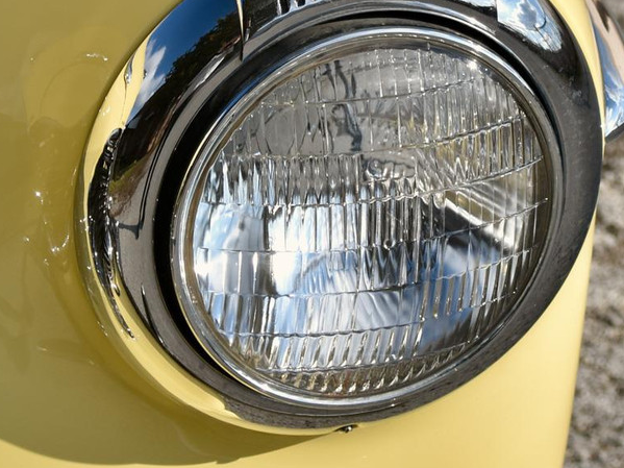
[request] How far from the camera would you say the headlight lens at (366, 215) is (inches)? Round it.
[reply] Depth: 32 inches.
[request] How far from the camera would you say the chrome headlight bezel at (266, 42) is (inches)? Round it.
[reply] Depth: 31 inches.
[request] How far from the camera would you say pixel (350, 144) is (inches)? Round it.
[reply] Depth: 32 inches.
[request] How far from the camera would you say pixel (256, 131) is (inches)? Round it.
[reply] Depth: 32 inches.
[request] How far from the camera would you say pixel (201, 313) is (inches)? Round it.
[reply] Depth: 32 inches.
